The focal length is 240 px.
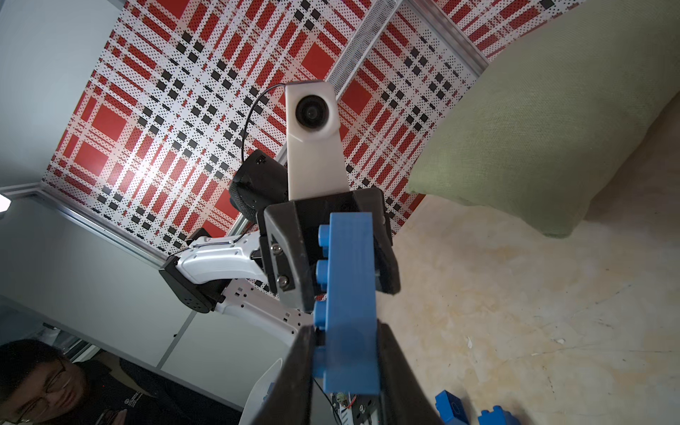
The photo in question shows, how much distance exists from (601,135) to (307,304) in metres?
0.37

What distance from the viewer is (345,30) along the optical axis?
26.05 inches

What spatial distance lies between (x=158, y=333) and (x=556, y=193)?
1171 millimetres

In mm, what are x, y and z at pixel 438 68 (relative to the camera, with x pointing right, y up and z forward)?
(291, 397, 722)

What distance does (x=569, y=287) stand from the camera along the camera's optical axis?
30.2 centimetres

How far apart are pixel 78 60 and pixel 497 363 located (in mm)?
1093

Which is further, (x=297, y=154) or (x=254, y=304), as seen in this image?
(x=254, y=304)

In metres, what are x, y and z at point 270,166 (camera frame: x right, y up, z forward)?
(-0.077, 0.042, 0.257)

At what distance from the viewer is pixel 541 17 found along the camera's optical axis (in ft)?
1.68

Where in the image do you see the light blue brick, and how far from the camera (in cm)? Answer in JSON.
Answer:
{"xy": [349, 294], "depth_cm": 9.8}

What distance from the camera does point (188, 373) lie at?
910 mm

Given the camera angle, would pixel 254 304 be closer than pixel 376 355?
No

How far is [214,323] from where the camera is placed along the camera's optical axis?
87.1cm

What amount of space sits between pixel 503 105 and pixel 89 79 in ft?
3.18

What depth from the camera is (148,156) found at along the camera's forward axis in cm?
68.6

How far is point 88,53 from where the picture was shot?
61.4 cm

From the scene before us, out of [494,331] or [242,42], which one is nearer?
[494,331]

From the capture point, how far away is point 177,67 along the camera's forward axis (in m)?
0.64
